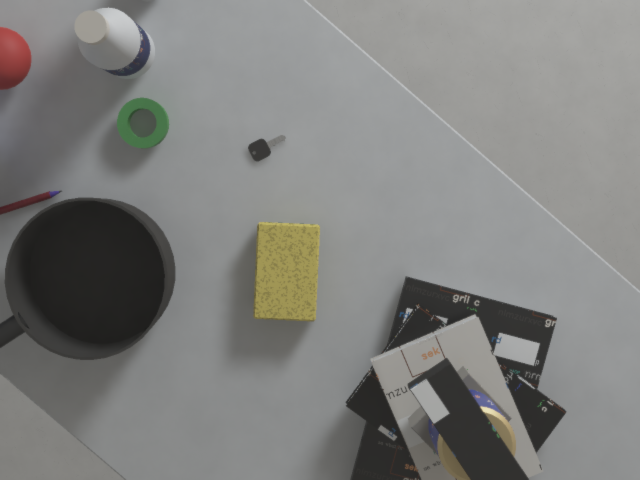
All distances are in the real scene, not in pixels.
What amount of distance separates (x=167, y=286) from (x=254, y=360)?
0.156 meters

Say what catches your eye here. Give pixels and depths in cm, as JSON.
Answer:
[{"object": "bottle", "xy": [114, 42], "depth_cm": 123.9}, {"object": "key", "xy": [263, 147], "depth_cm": 141.8}]

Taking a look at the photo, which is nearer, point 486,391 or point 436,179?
point 486,391

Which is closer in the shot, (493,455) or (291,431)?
(493,455)

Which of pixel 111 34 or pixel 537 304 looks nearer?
pixel 111 34

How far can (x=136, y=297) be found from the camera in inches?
56.08

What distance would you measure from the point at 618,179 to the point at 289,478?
109.6 cm

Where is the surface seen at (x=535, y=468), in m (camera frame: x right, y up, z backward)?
(0.230, -0.243, -1.364)

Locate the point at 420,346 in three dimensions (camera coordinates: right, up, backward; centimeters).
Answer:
(10.7, -11.3, -135.8)

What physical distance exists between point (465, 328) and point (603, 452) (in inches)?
9.15

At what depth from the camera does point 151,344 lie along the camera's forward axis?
143.1 cm

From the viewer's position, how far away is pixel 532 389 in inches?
54.63

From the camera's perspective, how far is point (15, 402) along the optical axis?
2314 millimetres

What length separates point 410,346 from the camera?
1.358 m

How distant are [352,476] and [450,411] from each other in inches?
11.47

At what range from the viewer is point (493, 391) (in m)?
1.360

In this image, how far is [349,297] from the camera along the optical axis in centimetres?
142.9

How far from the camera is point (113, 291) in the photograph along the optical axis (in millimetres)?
1424
